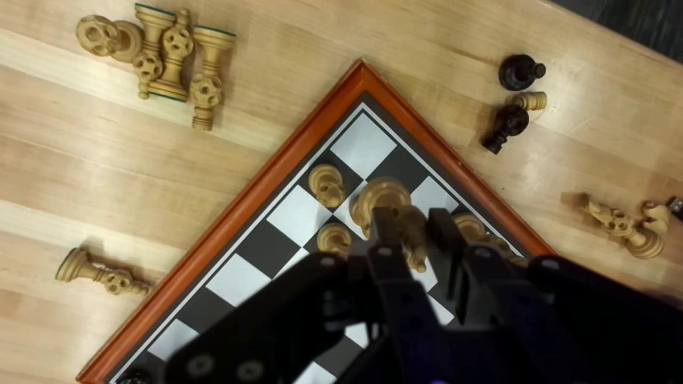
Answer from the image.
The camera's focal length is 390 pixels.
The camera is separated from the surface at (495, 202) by 0.35 metres.
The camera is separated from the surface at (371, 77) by 0.31 metres.
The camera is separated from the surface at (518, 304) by 0.09 metres.
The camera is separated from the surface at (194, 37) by 0.28 metres.
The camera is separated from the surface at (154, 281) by 0.35 metres.
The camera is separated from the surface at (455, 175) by 0.34 metres.
